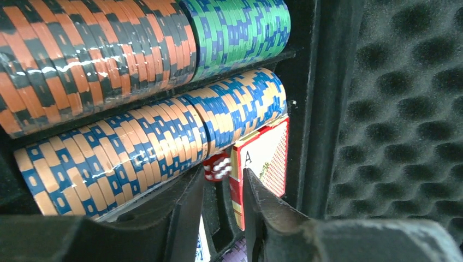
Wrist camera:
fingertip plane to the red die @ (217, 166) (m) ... 0.009
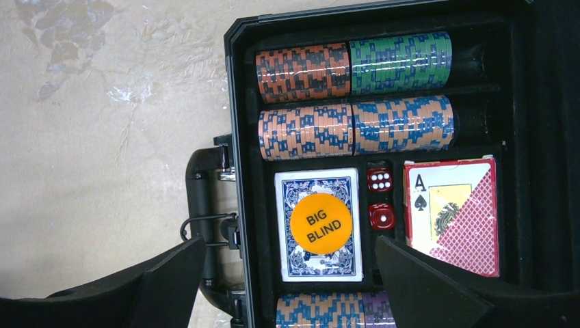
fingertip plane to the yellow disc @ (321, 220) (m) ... 0.061
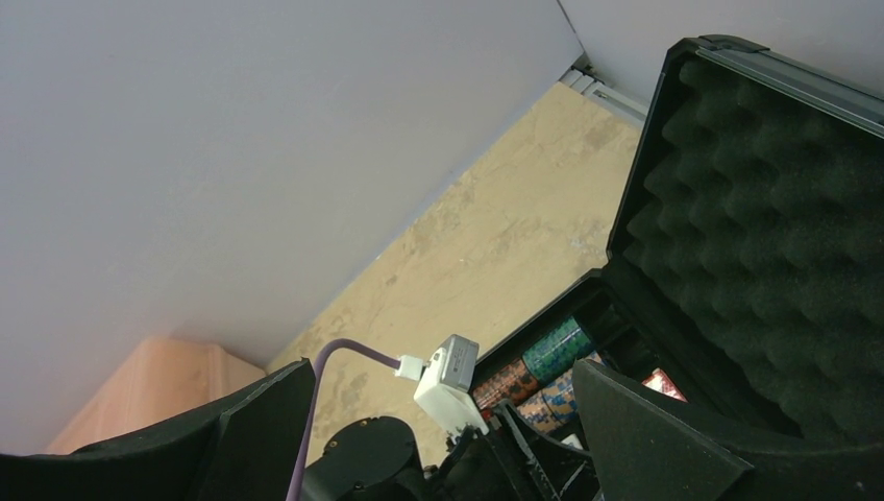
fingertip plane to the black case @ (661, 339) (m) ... 0.156
